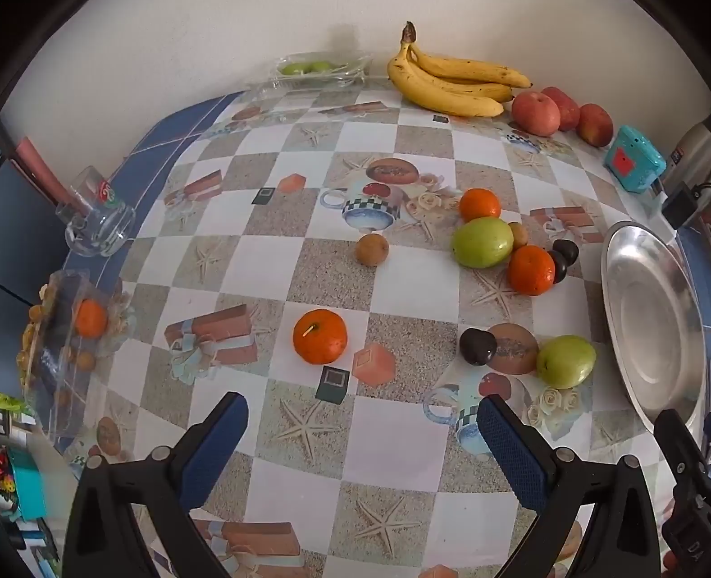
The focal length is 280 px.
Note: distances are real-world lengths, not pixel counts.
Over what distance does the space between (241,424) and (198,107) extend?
64.2 cm

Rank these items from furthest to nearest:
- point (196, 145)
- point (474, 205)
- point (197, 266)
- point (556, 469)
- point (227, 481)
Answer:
point (196, 145), point (197, 266), point (474, 205), point (227, 481), point (556, 469)

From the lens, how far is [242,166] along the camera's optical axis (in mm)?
292

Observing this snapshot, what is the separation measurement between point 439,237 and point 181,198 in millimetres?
306

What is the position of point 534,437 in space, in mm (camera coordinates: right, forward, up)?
(57, 65, -45)

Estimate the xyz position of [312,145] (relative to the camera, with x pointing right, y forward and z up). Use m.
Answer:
(-0.050, 0.291, 0.168)

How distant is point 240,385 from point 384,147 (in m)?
0.27

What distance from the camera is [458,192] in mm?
245

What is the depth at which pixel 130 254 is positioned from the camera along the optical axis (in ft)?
0.86

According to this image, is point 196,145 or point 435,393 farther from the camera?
point 196,145

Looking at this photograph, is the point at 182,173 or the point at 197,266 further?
the point at 182,173

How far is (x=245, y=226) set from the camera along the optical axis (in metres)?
0.25

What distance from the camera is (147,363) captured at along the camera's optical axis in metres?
0.20

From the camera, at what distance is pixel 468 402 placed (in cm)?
16.5

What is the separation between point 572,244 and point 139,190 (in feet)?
1.85

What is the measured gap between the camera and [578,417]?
0.481ft

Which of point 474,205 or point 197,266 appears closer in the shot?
point 474,205

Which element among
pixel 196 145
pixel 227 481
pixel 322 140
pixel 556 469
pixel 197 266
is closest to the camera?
pixel 556 469

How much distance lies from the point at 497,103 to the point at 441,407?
381 millimetres

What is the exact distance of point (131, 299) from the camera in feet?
0.77

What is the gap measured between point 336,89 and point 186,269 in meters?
0.36

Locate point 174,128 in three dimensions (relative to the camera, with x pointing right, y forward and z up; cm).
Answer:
(-36.6, 40.5, 33.6)

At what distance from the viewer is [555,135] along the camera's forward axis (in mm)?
293
